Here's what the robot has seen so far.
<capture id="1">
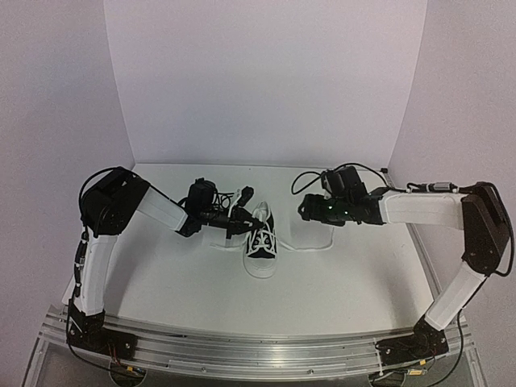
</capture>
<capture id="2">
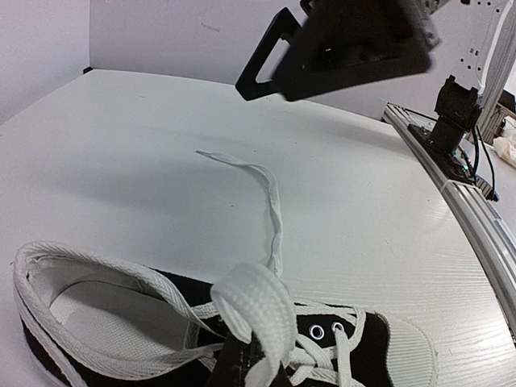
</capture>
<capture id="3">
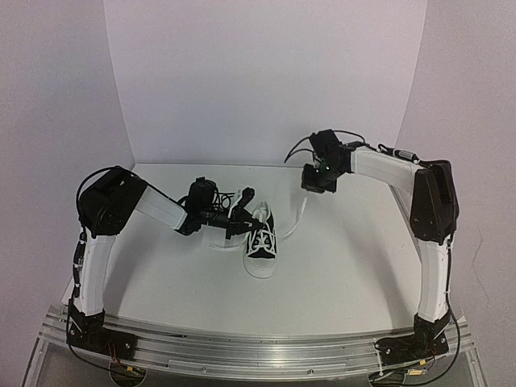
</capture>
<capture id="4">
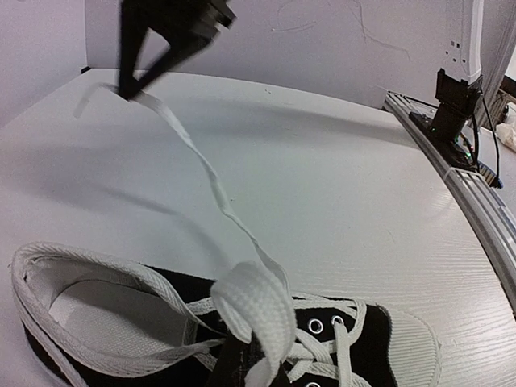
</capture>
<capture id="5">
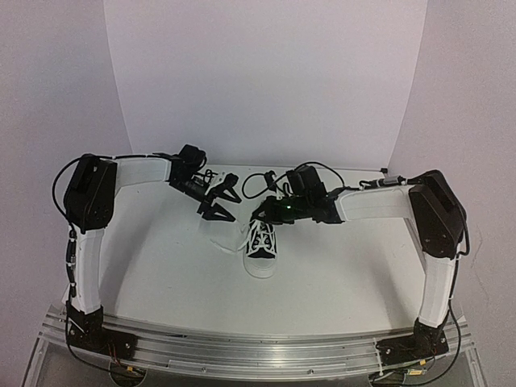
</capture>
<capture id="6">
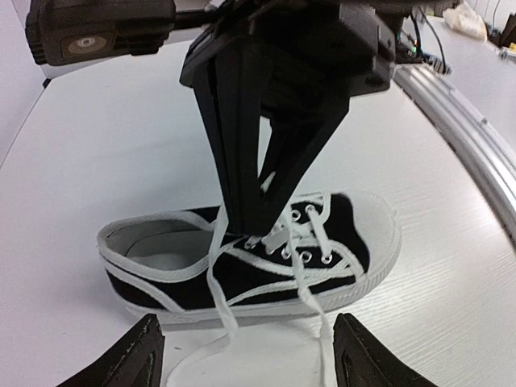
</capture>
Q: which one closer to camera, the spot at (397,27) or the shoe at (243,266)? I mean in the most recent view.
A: shoe at (243,266)
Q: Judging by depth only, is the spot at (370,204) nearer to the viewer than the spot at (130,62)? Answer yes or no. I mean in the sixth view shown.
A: yes
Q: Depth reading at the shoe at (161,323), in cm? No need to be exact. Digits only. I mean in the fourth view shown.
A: 13
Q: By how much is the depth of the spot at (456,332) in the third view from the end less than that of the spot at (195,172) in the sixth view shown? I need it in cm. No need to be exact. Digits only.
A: 14
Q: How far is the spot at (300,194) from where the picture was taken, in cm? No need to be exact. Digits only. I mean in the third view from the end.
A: 28
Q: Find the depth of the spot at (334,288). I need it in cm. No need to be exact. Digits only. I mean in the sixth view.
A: 18
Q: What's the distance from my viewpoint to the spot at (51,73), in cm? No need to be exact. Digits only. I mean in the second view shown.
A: 43
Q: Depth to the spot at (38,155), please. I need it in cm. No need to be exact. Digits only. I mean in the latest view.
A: 35
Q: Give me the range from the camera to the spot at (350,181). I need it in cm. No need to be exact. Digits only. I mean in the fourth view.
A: 31
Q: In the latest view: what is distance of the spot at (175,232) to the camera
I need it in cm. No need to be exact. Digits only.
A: 21
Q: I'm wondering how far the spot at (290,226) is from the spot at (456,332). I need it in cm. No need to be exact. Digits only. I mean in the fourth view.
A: 18
